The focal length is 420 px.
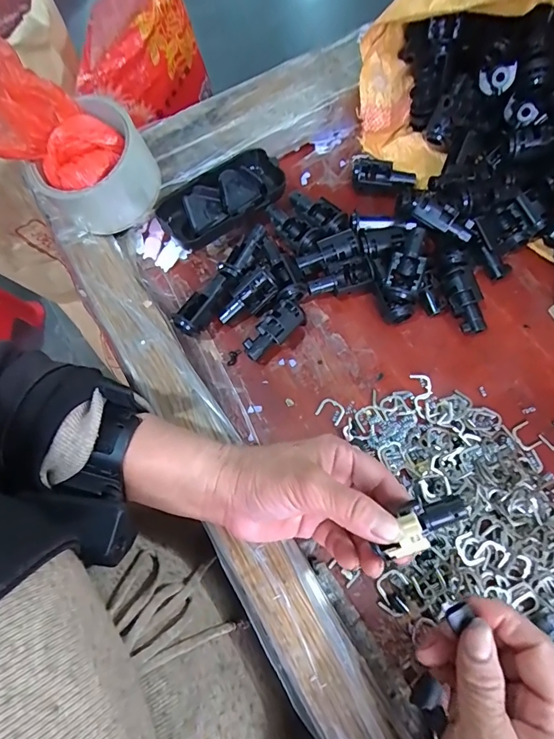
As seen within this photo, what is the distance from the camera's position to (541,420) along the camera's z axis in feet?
1.004

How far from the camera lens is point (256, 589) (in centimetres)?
26.0

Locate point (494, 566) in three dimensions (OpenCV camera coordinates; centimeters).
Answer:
(14.2, 12.8, 27.1)

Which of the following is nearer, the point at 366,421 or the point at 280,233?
the point at 366,421

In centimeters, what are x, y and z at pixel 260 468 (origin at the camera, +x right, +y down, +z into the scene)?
(-0.9, 5.5, 22.9)

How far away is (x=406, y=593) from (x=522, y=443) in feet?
0.444

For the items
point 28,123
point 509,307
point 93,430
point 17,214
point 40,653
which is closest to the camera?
point 40,653

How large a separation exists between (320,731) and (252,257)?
316 mm

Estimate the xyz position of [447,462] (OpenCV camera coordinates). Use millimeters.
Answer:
(119, 65, 291)

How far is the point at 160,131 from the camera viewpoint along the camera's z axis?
0.367 m

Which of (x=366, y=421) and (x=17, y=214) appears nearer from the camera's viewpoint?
(x=366, y=421)

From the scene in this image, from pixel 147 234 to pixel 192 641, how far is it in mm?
310

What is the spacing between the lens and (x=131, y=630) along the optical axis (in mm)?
217

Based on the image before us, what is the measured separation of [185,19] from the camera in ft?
1.952

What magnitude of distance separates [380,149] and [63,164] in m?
0.274

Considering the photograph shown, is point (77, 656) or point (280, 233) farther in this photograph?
point (280, 233)

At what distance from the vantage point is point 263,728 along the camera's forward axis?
0.796 ft

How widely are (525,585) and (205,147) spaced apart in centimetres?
40.7

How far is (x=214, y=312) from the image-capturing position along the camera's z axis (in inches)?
12.79

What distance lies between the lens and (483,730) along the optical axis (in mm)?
180

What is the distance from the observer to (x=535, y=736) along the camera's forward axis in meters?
0.180

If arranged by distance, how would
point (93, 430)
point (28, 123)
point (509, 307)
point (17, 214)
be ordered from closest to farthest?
1. point (93, 430)
2. point (28, 123)
3. point (509, 307)
4. point (17, 214)

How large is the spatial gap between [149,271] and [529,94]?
13.04 inches
